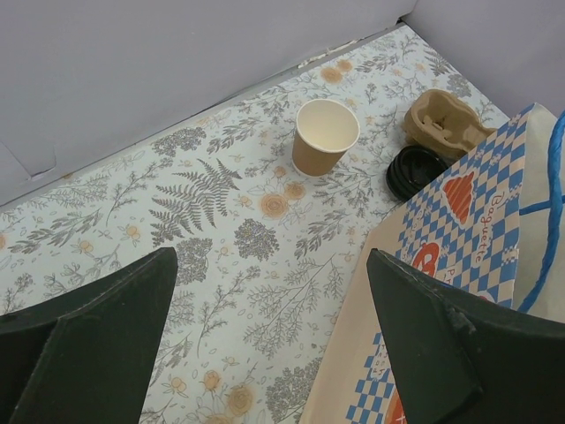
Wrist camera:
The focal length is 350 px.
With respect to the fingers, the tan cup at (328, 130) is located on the right.
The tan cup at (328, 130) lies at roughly 19.8 inches from the camera.
